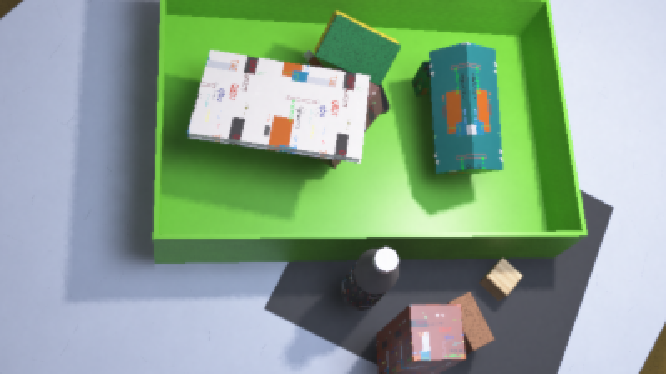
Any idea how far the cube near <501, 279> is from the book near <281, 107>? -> About 0.41 m.
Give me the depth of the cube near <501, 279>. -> About 1.27 m.
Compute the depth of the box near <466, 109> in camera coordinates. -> About 1.24 m.
